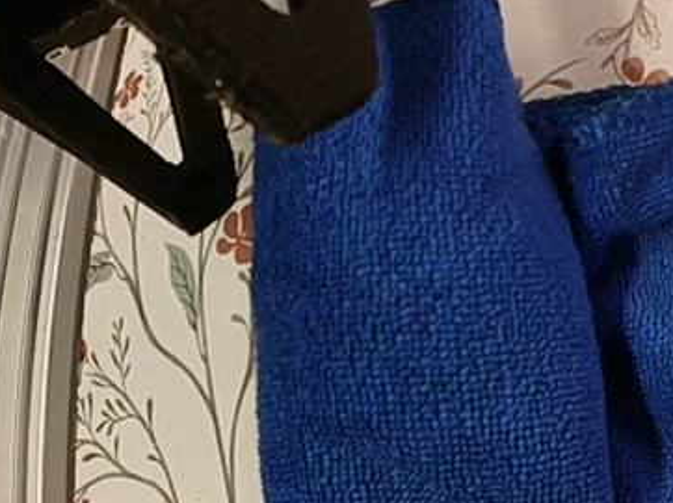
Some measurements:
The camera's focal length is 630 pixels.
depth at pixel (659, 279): 95 mm
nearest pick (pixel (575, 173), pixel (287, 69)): Pixel (287, 69)
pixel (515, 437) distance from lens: 78 mm
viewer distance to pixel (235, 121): 181 mm
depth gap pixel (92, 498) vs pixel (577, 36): 34 mm
